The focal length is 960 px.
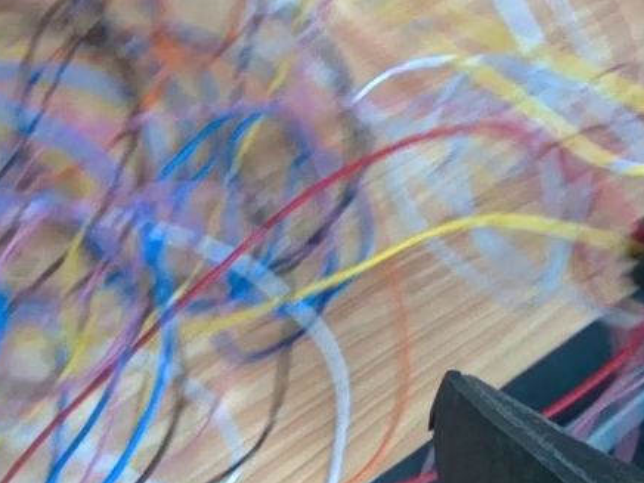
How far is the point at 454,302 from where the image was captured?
1.273 ft

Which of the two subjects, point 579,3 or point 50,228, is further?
point 579,3

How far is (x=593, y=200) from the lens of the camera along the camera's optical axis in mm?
452

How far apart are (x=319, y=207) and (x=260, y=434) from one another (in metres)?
0.087

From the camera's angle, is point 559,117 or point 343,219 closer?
point 343,219

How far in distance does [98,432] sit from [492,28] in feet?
0.835

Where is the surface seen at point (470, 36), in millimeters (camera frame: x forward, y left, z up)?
(427, -61, 87)

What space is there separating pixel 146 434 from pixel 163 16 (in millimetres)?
145

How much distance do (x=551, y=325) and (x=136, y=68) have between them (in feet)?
0.681

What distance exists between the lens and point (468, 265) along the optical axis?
0.397 metres

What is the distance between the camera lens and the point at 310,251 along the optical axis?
1.150ft

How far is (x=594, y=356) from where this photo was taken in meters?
0.434

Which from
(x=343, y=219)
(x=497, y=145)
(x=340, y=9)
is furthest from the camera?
(x=497, y=145)

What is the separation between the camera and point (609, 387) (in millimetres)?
431

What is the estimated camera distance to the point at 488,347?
1.291 ft

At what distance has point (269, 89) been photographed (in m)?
0.356

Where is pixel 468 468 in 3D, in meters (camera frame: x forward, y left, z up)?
(0.134, -0.020, -0.031)
